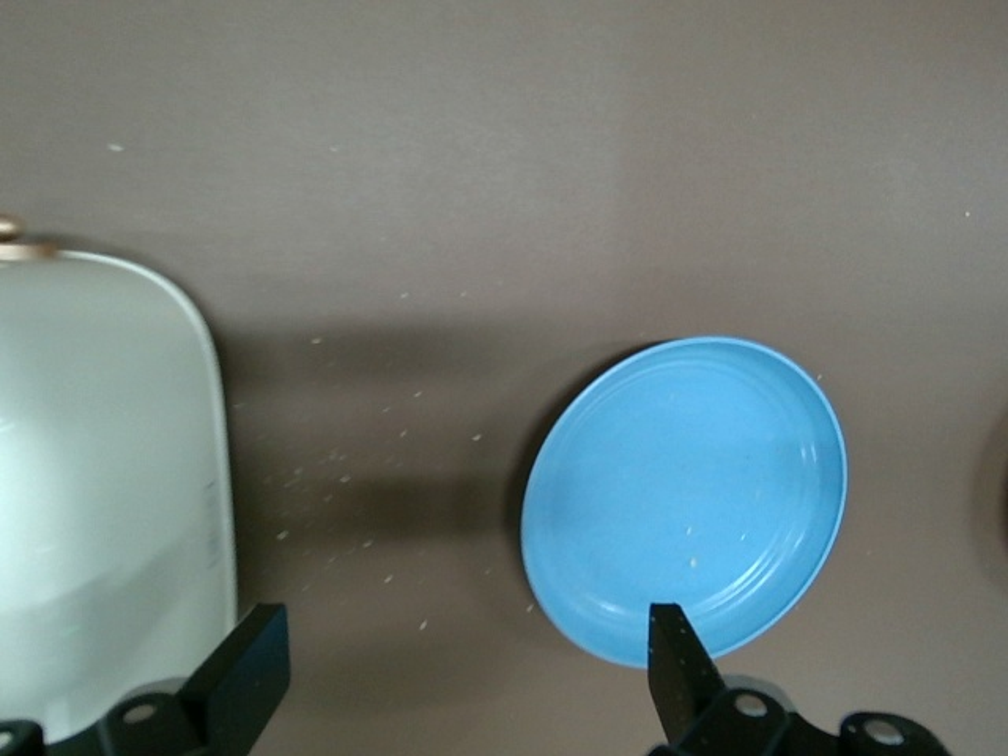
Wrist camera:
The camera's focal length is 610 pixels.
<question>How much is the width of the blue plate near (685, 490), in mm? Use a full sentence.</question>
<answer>From the image, the width of the blue plate near (685, 490) is estimated at 200 mm.</answer>
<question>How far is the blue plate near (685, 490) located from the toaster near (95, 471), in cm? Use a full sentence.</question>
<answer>The Euclidean distance from the blue plate near (685, 490) to the toaster near (95, 471) measures 29.7 cm.</answer>
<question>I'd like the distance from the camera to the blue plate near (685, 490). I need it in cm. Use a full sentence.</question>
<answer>The blue plate near (685, 490) lies at roughly 36.3 cm from the camera.</answer>
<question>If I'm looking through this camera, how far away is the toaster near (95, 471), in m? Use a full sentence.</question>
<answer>From the viewpoint of this photo, the toaster near (95, 471) is 0.168 m away.</answer>
